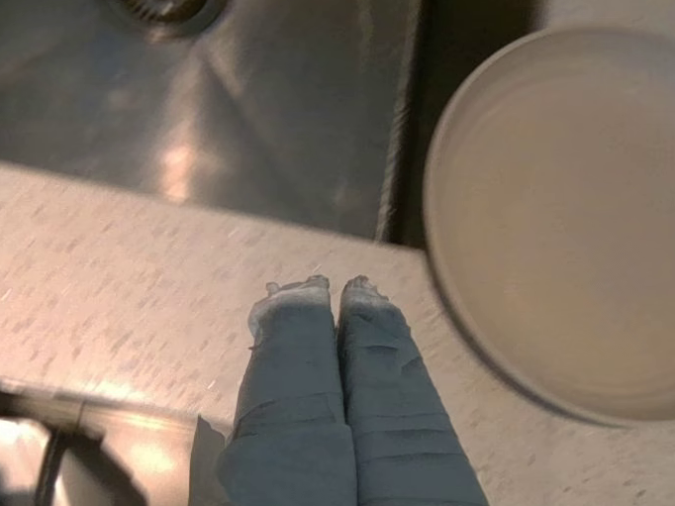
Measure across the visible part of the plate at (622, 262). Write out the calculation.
Real span: about 19.6 cm
Edges: (612, 27), (630, 421)
Span in pixels = sqrt((630 - 612)^2 + (421 - 27)^2) = 394 px
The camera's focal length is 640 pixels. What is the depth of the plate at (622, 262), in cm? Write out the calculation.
Depth = focal length * real span / span in pixels = 640 * 19.6 / 394 = 31.8 cm
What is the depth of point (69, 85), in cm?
55.5
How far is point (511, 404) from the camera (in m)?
0.307
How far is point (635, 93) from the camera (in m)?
0.330
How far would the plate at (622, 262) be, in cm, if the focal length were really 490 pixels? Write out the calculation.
Depth = focal length * real span / span in pixels = 490 * 19.6 / 394 = 24.4 cm
